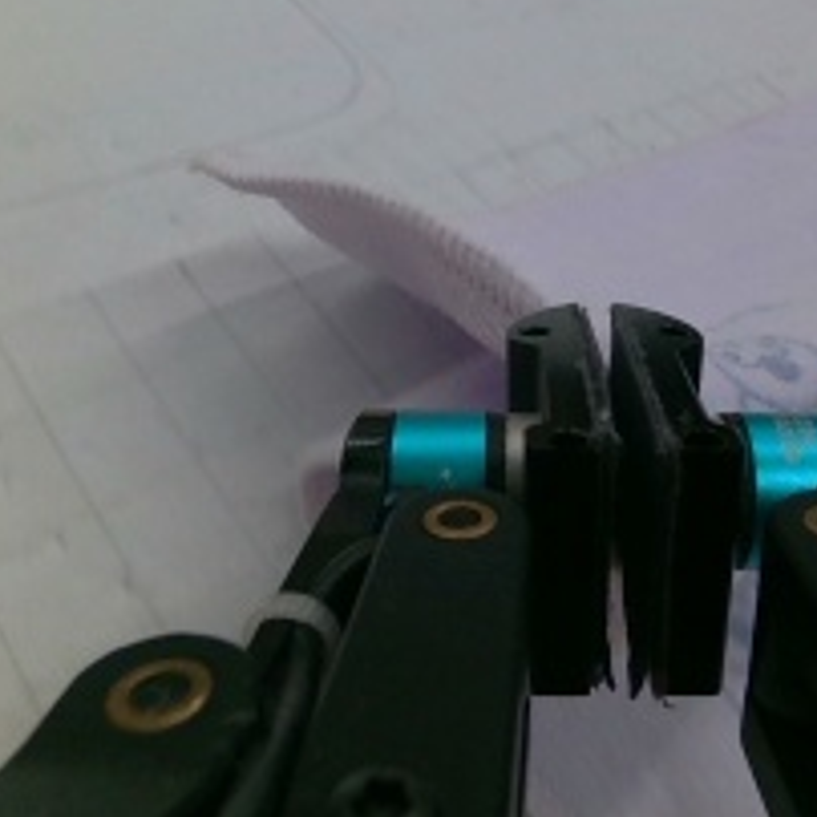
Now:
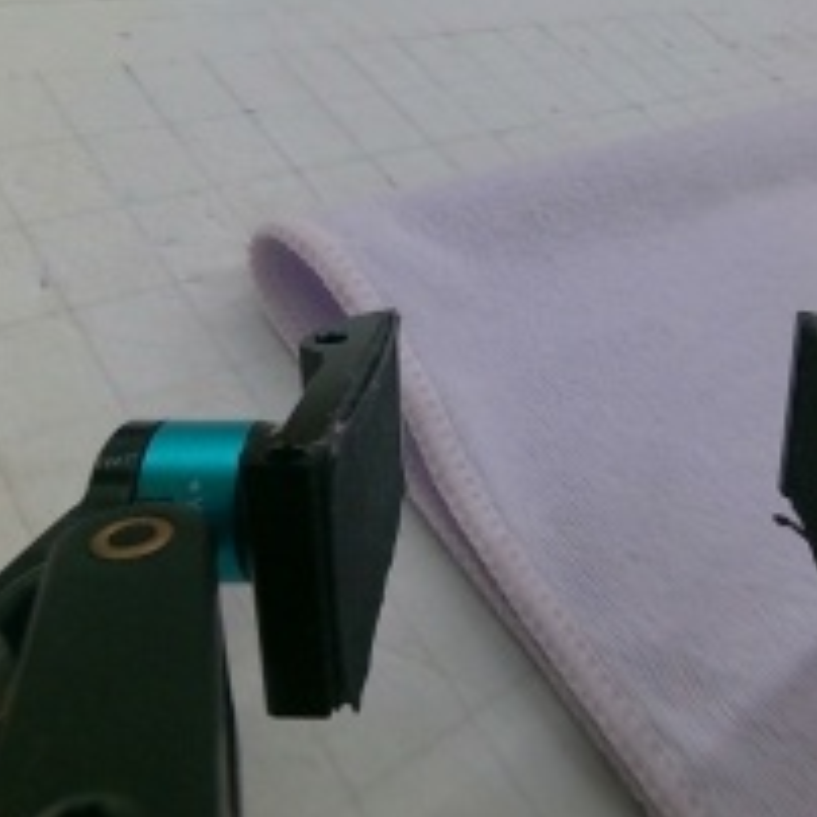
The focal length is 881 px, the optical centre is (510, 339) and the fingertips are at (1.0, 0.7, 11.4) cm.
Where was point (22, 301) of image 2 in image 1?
[108, 616]
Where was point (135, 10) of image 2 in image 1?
[181, 181]
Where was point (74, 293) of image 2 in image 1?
[162, 595]
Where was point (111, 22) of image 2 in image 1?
[158, 203]
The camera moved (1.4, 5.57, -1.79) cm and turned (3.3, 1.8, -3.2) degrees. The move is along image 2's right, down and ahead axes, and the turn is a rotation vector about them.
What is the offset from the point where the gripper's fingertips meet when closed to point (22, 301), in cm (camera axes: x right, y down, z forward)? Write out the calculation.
In image 1: (108, 616)
Lens distortion: small
With the camera's turn undone = (108, 616) rotated by (-3.3, -1.8, 3.2) degrees = (49, 653)
Disparity in y = 653 − 301 = 352 px
Pixels from centre = 653 − 339 = 314 px
Depth = (focal length × move down − pixels from centre × move ahead) ÷ disparity = (881 × 5.57 − 314 × (-1.79)) ÷ 352 = (4907.17 − (-562.06)) ÷ 352 = 5469.23 ÷ 352 = 15.5 cm
Right of the camera = (x − centre x) × depth ÷ focal length = (22 − 510) × 15.5 ÷ 881 = -8.6 cm
Down from the camera = (y − centre y) × depth ÷ focal length = (301 − 339) × 15.5 ÷ 881 = -0.7 cm
From the fingertips = (right, down, depth) − fingertips = (-8.6, -0.7, 15.5) − (1.0, 0.7, 11.4) = (-9.6, -1.4, 4.1) cm
Between the fingers? no
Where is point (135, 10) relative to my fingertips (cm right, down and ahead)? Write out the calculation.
In image 1: (181, 181)
Lens distortion: small
With the camera's turn undone = (181, 181) rotated by (-3.3, -1.8, 3.2) degrees = (160, 212)
Disparity in y = 212 − 10 = 202 px
Pixels from centre = 212 − 339 = -127 px
Depth = (focal length × move down − pixels from centre × move ahead) ÷ disparity = (881 × 5.57 − (-127) × (-1.79)) ÷ 202 = (4907.17 − 227.33) ÷ 202 = 4679.84 ÷ 202 = 23.2 cm
Right of the camera = (x − centre x) × depth ÷ focal length = (135 − 510) × 23.2 ÷ 881 = -9.9 cm
Down from the camera = (y − centre y) × depth ÷ focal length = (10 − 339) × 23.2 ÷ 881 = -8.7 cm
From the fingertips = (right, down, depth) − fingertips = (-9.9, -8.7, 23.2) − (1.0, 0.7, 11.4) = (-10.9, -9.4, 11.8) cm
Between the fingers? no
